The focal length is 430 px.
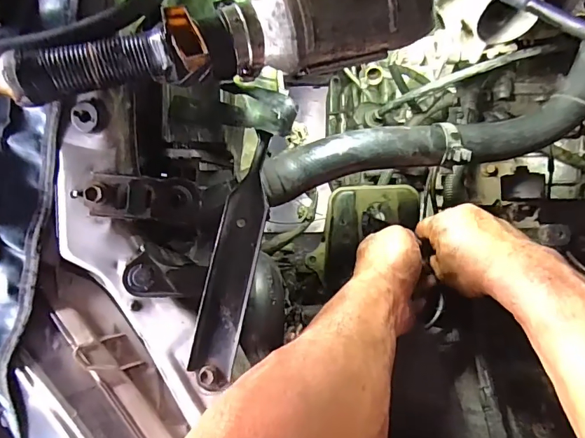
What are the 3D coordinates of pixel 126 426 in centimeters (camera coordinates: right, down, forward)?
(-12.1, 15.2, 32.0)

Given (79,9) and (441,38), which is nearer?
(79,9)

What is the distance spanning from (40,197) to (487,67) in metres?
0.42

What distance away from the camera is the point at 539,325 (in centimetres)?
32.3

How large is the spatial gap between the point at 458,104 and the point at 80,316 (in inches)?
18.81

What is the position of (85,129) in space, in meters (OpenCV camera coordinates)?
(-0.142, -0.061, 0.301)

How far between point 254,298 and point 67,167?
169 mm

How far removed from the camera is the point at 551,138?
0.43m

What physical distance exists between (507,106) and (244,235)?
451 mm

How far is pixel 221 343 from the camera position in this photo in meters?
0.31

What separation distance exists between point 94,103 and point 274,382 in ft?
0.72

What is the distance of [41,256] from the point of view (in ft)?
1.08

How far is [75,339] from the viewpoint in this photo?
0.32 m

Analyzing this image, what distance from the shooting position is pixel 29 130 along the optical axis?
31.5 centimetres

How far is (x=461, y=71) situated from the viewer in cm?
44.2

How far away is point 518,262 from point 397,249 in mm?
98

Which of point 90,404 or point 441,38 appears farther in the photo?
point 441,38

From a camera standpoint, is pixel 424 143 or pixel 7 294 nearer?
pixel 7 294

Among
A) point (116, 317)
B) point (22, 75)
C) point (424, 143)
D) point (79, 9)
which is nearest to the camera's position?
point (22, 75)

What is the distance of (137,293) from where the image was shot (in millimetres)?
312

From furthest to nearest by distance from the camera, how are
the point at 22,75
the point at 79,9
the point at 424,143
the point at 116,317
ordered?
1. the point at 424,143
2. the point at 116,317
3. the point at 79,9
4. the point at 22,75

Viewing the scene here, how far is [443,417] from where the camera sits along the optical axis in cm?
50.1

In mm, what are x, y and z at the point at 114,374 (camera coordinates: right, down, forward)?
(-132, 116, 325)
